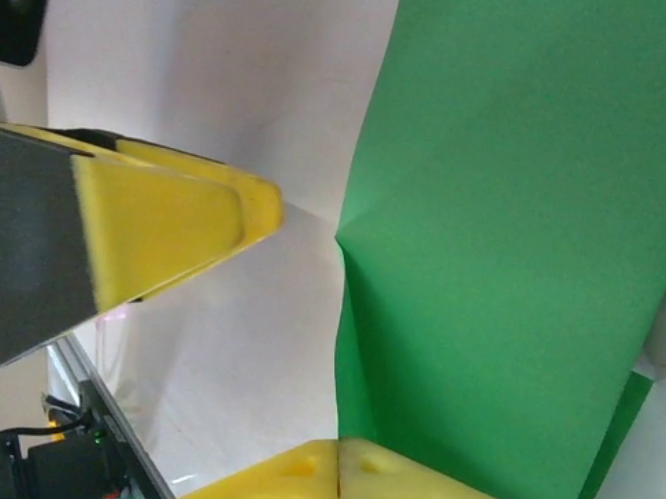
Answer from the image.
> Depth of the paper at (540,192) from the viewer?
0.125 metres
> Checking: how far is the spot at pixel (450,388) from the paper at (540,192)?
0.056 metres
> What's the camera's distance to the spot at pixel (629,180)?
0.111 metres
